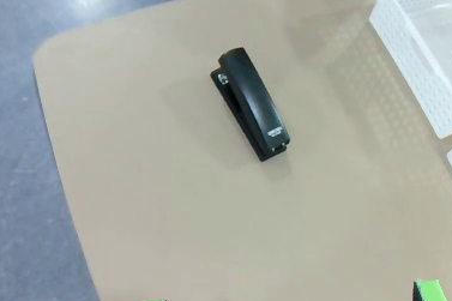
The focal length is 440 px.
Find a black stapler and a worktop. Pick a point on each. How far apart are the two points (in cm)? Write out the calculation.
Black stapler: at (251, 103), depth ≈ 43.4 cm
Worktop: at (226, 246), depth ≈ 43.5 cm
Gap in the image plane ≈ 14.6 cm
Depth gap = 43.5 - 43.4 = 0.1 cm
Total distance = sqrt(gap in the image plane^2 + depth gap^2) = sqrt(14.6^2 + 0.1^2) = 14.6 cm
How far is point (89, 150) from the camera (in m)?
0.438
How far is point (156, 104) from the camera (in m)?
0.467
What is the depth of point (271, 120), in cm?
43.9
